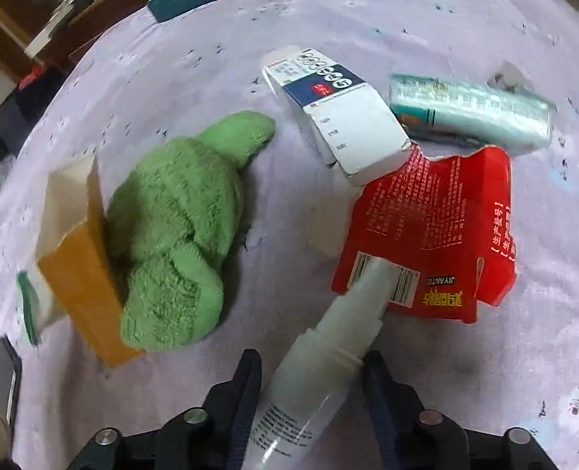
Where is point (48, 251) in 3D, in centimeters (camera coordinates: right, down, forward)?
(-8.2, 0.2, 8.1)

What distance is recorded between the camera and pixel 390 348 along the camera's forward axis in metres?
0.119

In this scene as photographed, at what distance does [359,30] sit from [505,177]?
19.1 cm

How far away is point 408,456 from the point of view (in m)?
0.058

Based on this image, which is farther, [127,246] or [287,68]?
[287,68]

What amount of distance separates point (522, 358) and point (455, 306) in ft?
0.152

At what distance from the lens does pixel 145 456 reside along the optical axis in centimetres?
5.9

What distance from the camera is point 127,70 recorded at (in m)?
0.326

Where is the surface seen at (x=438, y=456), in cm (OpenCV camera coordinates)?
(3.6, 5.3, 5.3)

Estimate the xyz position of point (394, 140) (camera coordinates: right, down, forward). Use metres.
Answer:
(0.044, -0.042, 0.122)

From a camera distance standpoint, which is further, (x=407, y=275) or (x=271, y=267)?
(x=271, y=267)

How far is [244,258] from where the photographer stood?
15.7cm

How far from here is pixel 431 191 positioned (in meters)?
0.134

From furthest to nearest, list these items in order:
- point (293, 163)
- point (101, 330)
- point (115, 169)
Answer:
1. point (115, 169)
2. point (293, 163)
3. point (101, 330)

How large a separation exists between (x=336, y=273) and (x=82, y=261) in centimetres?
10.3

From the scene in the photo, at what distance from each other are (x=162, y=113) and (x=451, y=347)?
273mm

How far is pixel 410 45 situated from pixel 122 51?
17.14 inches

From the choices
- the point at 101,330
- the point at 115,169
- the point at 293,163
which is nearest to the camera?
the point at 101,330

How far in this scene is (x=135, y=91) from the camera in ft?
0.934

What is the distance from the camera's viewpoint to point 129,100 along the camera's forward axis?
0.916 feet

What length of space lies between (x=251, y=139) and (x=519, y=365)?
0.608 ft

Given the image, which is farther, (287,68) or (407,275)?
(287,68)

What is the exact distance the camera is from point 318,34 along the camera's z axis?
228 mm
